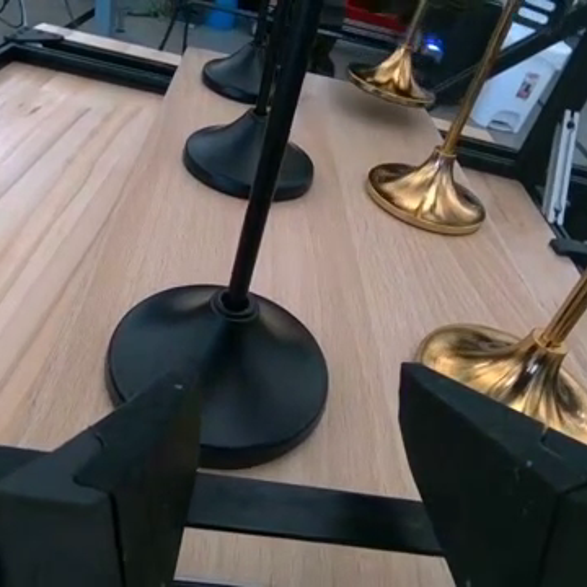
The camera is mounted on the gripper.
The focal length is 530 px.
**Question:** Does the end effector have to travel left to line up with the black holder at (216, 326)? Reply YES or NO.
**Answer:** YES

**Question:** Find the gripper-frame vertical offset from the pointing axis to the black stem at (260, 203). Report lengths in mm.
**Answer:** up 32 millimetres

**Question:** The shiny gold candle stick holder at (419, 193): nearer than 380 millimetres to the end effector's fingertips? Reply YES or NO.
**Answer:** YES

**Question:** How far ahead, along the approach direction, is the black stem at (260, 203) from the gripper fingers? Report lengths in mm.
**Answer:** 38 millimetres

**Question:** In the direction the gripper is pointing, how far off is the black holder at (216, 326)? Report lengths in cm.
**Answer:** 5.4 centimetres

